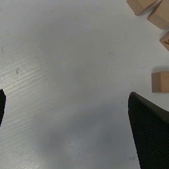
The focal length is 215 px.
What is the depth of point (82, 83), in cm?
32.0
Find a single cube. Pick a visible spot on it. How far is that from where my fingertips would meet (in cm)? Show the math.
Where the fingertips would meet: pixel (65, 95), depth ≈ 14.9 cm
Single cube: pixel (166, 82), depth ≈ 30.4 cm
Ahead = object depth − fingertip depth = 30.4 − 14.9 = 15.5 cm
Right of the fingertips ≈ 13.8 cm
Down from the fingertips ≈ 0.0 cm
Distance = √(ahead² + right² + down²) = √(15.5² + 13.8² + 0.0²) = 20.8 cm
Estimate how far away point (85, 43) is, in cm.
32.8
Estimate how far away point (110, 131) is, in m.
0.316
